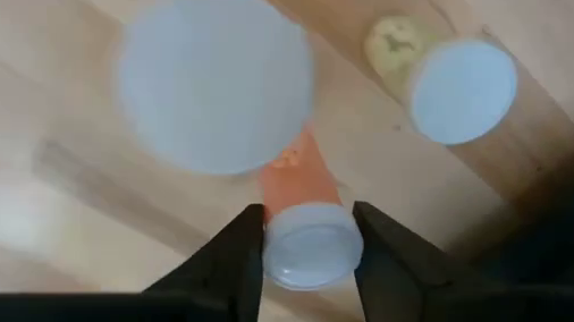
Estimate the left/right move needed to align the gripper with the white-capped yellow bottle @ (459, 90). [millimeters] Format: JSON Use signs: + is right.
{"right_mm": 38}
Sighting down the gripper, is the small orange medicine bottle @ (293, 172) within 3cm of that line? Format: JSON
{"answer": true}
